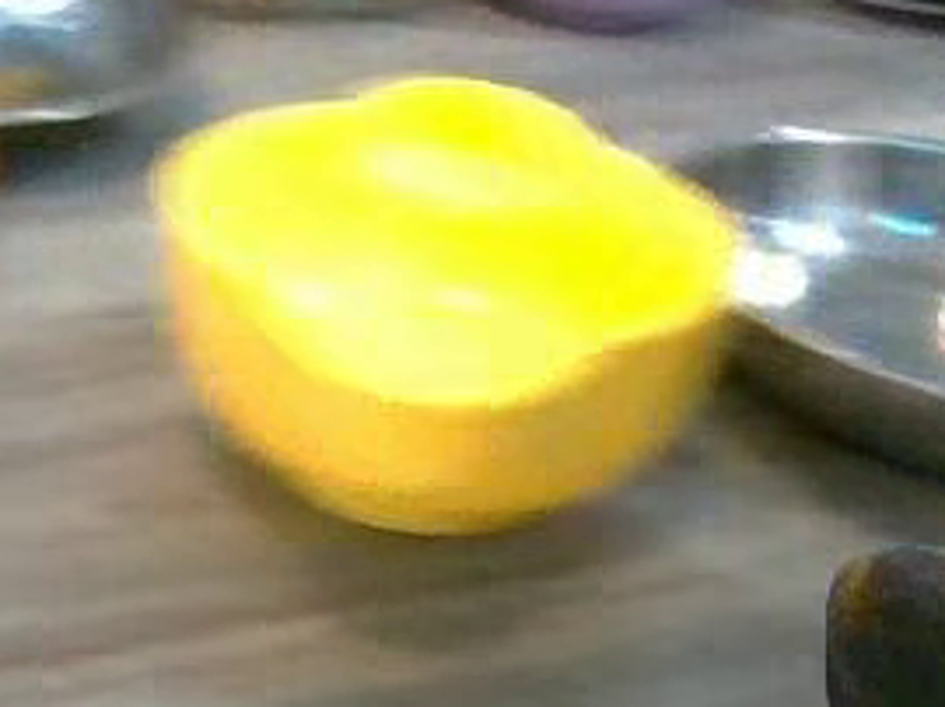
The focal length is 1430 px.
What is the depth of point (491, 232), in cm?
30.1
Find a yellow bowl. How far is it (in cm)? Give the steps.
Position in the image: (449, 309)
Endpoints: (181, 344), (729, 265)
Apparent size = sqrt((729 - 181)^2 + (344 - 265)^2) = 554 px
True size ≈ 10.3 cm
Distance from the camera = focal length * true size / apparent size = 1430 * 10.3 / 554 = 26.6 cm
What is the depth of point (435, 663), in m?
0.241
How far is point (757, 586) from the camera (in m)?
0.264
